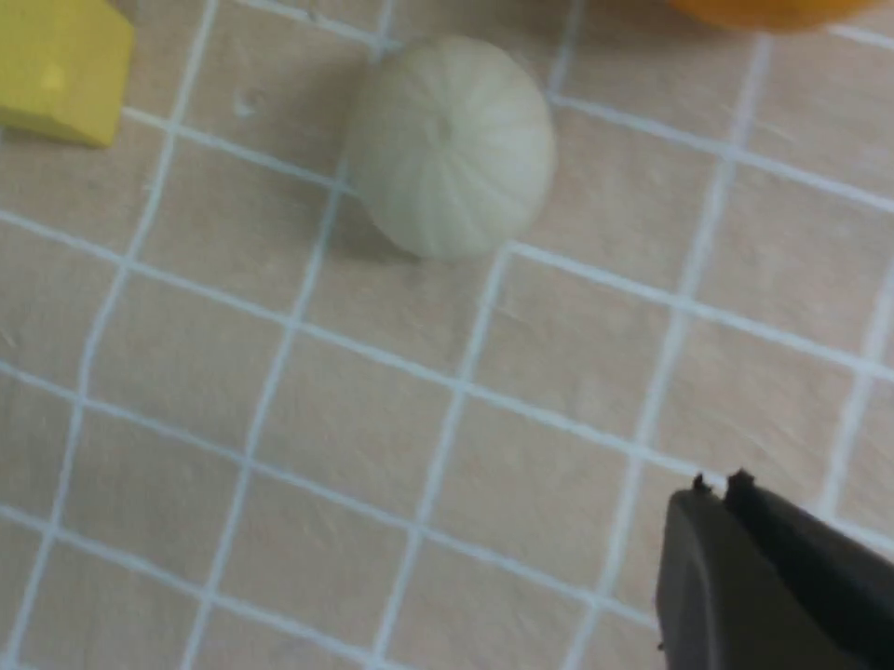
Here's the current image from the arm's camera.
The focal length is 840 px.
Q: Looking at a see-through print of this image from behind, is the loose pleated bun to the right or left of the yellow cube at pixel [36, 71]?
[A] left [B] right
A: A
Q: From the camera's view, which side of the loose pleated bun faces away from the yellow cube at pixel [36, 71], left or right, so a sideways reach there won't hit the yellow cube at pixel [36, 71]?
[A] left [B] right
A: B
Q: If I flick the checked cloth at pixel [190, 371] sideways toward whichever left-or-right border of the image is closest, does it go left or right?
[A] left [B] right
A: A
